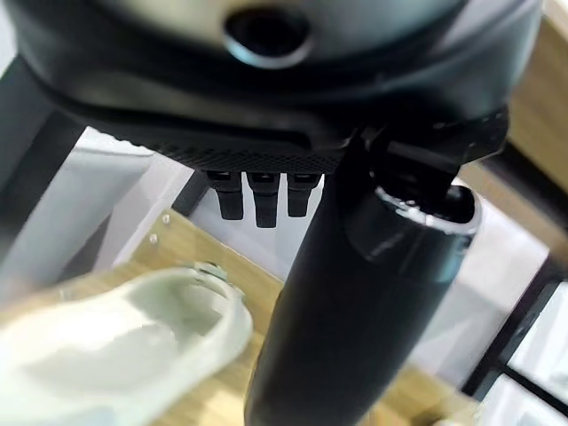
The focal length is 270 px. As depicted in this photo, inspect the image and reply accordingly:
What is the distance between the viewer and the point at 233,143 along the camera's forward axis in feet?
0.198

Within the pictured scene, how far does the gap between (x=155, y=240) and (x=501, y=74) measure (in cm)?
39.3

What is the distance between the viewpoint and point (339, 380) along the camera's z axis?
0.062 metres

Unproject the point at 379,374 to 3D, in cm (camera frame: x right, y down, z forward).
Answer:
(1.8, 3.4, 6.0)

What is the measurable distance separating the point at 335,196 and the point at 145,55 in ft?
0.131

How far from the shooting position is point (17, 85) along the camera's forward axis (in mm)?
152

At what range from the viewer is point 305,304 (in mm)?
62

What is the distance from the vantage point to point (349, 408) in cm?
6.6

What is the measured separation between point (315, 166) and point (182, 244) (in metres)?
0.334

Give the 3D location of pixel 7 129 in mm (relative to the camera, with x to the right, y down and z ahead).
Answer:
(-170, -55, 156)

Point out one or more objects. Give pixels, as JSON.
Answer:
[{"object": "slipper", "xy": [114, 354]}]

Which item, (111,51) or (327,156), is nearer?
(111,51)

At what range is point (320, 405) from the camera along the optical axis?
67 mm

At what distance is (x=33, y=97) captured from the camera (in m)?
0.155

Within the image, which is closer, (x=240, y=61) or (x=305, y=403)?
(x=240, y=61)

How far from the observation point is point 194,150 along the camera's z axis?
6.6cm

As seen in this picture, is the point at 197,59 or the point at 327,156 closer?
the point at 197,59

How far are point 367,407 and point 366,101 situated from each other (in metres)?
0.072
